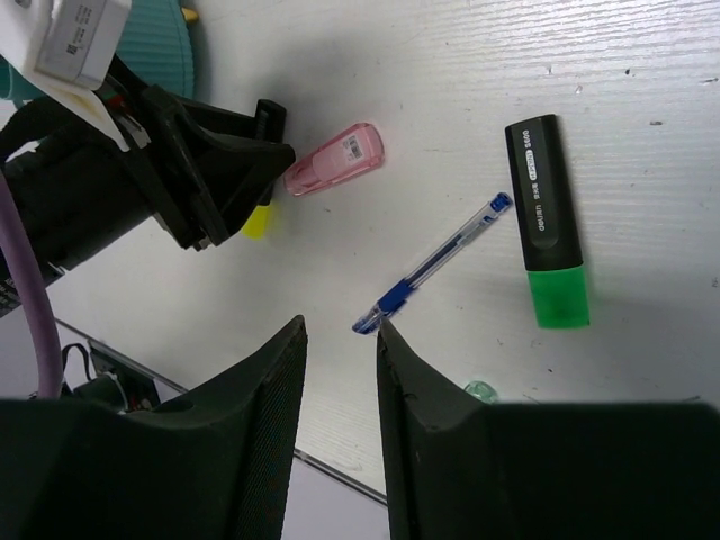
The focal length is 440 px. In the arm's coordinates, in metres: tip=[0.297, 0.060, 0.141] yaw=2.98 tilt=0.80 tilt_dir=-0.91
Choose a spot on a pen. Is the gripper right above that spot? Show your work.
Pen: pixel (439, 264)
Where the gripper would land: (489, 238)
Gap right in the picture: about -0.029 m
Gap up in the picture: about -0.021 m
Picture right, in the arm's axes = (cos(yaw), sin(yaw)) = (cos(2.98), sin(2.98)) = (-0.987, 0.161)
Picture up, in the arm's axes = (-sin(yaw), cos(yaw)) = (-0.161, -0.987)
Move = gap right * picture right + gap up * picture up = -0.029 * (-0.987, 0.161) + (-0.021) * (-0.161, -0.987) = (0.032, 0.016) m
Goal = tip + move = (0.297, 0.060) + (0.032, 0.016) = (0.329, 0.076) m
Distance to move = sqrt(0.032^2 + 0.016^2) = 0.036 m
Lined up (within 0.02 m)? 0.036 >= 0.02, so no
